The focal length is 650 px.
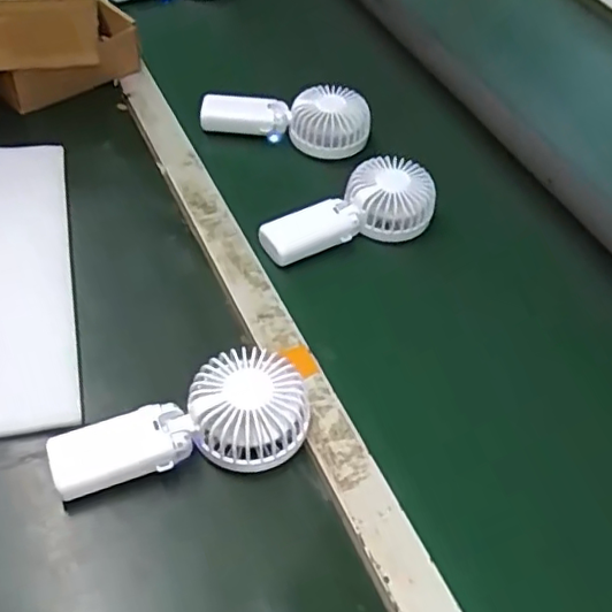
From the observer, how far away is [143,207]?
634 mm

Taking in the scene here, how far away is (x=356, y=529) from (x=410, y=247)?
0.961ft

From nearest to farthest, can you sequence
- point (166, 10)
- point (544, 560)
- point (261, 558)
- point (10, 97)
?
1. point (261, 558)
2. point (10, 97)
3. point (544, 560)
4. point (166, 10)

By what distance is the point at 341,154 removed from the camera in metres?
0.714

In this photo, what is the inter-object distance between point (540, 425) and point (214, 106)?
0.499m

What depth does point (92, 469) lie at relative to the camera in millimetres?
424

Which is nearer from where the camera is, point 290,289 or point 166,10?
point 290,289

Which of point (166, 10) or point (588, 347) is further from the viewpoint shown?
point (166, 10)

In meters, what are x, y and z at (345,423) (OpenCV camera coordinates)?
(0.030, 0.091, 0.499)

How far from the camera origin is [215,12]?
3.335 ft

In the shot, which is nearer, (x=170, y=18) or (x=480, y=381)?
(x=480, y=381)

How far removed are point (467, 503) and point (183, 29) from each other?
799mm

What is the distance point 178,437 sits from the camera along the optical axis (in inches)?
17.31

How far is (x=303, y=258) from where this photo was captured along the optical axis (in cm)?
59.9

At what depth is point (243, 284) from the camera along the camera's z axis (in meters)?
0.578

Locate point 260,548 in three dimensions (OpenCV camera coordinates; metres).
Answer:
(-0.030, 0.161, 0.426)

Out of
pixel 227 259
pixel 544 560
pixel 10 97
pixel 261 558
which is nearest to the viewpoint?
pixel 261 558

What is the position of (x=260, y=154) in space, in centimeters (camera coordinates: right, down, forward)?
(-5.2, -17.1, 74.8)

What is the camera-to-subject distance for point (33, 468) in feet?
1.449

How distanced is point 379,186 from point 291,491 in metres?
0.312

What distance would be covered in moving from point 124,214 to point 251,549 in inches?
13.82

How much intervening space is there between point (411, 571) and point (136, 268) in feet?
1.221

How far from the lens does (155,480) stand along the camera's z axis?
44.8 centimetres
